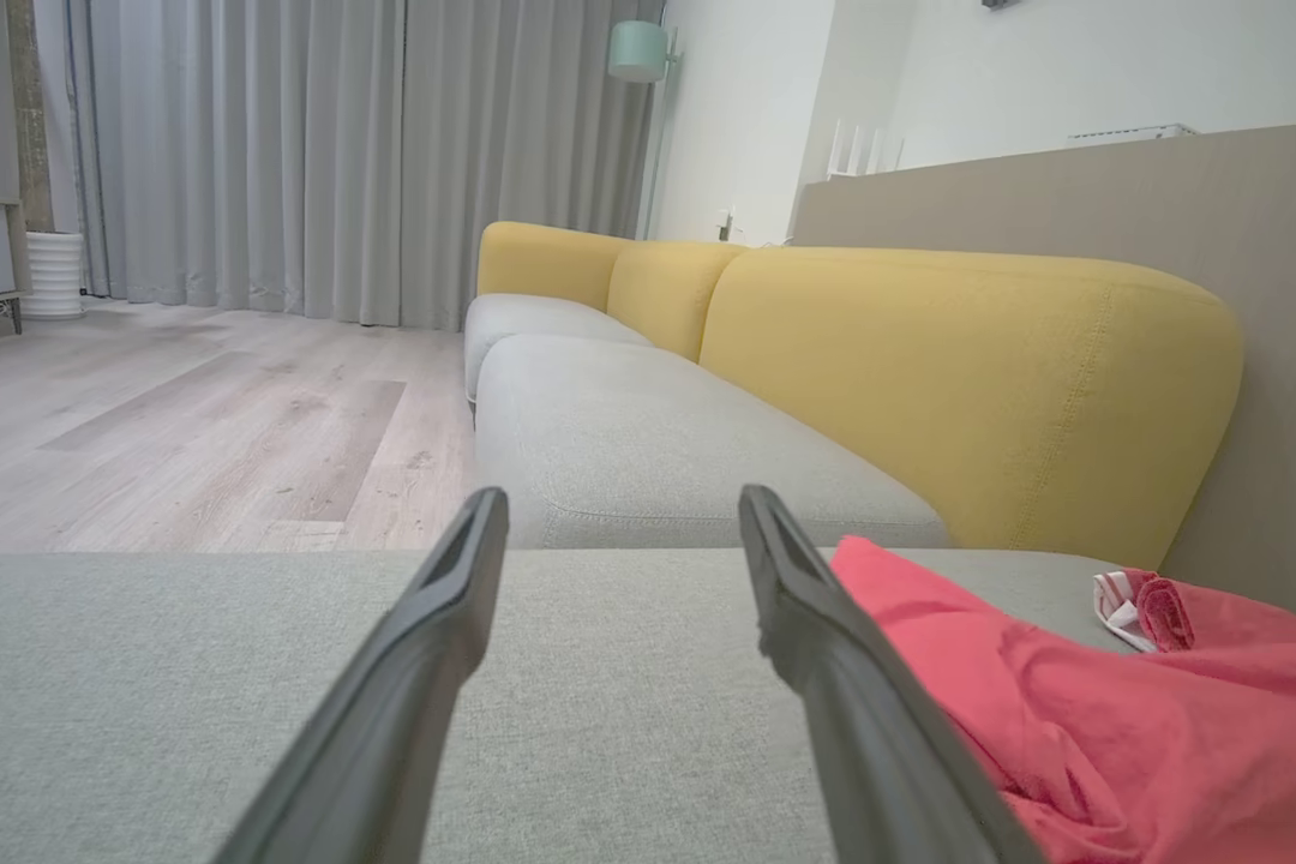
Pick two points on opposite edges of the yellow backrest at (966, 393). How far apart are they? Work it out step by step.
True size ~ 40.7 cm
Endpoints: (951, 531), (982, 255)
Size in pixels = sqrt((982 - 951)**2 + (531 - 255)**2) = 278 px
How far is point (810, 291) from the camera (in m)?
1.174
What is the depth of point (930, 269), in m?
0.913
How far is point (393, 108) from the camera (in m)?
2.963
